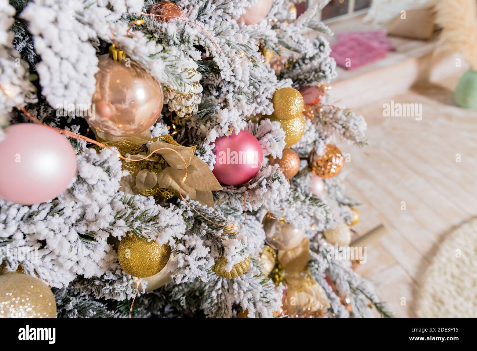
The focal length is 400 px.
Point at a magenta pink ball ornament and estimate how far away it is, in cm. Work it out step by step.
Position in the image: (237, 158)
Edges: (224, 183), (250, 133)
Apparent span = √((250 − 224)² + (183 − 133)²) = 56 px
Real span ≈ 7.3 cm
Distance = focal length × real span / apparent span = 400 × 7.3 / 56 = 52.1 cm
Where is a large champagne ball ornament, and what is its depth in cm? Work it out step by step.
Position in the image: (124, 97)
Edges: (113, 45), (131, 135)
Apparent span = √((131 − 113)² + (135 − 45)²) = 92 px
Real span ≈ 9.3 cm
Distance = focal length × real span / apparent span = 400 × 9.3 / 92 = 40.4 cm
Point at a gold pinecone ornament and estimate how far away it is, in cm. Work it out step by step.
Position in the image: (185, 96)
Edges: (174, 112), (200, 73)
Apparent span = √((200 − 174)² + (112 − 73)²) = 47 px
Real span ≈ 5.6 cm
Distance = focal length × real span / apparent span = 400 × 5.6 / 47 = 47.7 cm
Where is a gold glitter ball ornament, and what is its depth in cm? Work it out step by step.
Position in the image: (142, 256)
Edges: (117, 251), (168, 260)
Apparent span = √((168 − 117)² + (260 − 251)²) = 52 px
Real span ≈ 6.4 cm
Distance = focal length × real span / apparent span = 400 × 6.4 / 52 = 49.2 cm
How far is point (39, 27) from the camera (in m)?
0.357
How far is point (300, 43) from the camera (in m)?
0.657
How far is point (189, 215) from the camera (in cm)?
51.7
